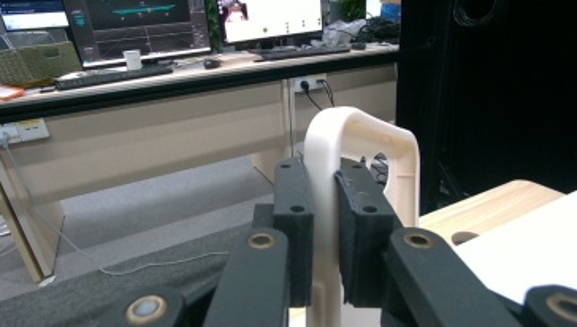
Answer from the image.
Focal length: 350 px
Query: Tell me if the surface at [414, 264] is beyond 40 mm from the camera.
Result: yes
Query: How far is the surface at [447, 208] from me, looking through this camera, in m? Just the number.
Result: 0.581
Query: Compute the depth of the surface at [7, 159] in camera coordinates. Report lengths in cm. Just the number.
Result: 134.3
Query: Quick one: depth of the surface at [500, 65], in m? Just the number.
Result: 1.204
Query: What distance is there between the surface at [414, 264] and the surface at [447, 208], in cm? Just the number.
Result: 57.6
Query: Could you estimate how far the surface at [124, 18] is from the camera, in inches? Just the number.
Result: 65.0
